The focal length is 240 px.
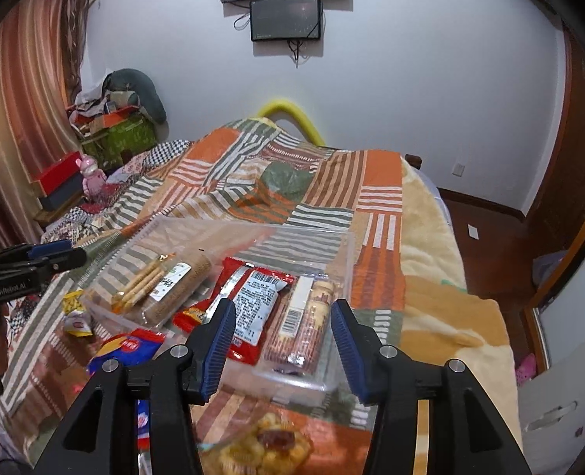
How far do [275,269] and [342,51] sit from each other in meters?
1.391

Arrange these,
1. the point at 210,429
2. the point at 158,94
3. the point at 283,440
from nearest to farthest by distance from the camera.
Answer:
1. the point at 283,440
2. the point at 210,429
3. the point at 158,94

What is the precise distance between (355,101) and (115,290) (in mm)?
1489

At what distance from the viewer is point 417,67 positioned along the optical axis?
1019mm

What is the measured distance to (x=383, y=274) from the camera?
282 millimetres

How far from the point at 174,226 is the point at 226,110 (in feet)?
4.334

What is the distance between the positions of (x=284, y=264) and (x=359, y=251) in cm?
14.3

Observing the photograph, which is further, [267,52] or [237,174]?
[267,52]

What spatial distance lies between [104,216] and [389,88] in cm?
156.1

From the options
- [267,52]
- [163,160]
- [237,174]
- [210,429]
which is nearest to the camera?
[210,429]

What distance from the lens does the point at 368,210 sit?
492 millimetres

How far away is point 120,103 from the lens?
1.167 m

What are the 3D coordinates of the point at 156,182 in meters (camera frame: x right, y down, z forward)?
(-0.378, -0.160, 0.586)

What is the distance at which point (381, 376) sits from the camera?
6.4cm

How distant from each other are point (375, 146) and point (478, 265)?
0.982 m

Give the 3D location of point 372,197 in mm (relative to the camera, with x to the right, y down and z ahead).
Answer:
(179, -91, 519)

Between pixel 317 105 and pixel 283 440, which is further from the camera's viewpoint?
pixel 317 105

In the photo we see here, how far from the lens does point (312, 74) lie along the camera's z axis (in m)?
1.194

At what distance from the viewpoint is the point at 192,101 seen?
1377 mm

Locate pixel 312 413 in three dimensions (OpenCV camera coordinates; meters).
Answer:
(0.019, 0.149, 0.164)

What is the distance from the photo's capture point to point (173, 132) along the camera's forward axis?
1.547 meters

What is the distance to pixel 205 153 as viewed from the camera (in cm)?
66.4

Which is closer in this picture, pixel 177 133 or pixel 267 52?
pixel 267 52
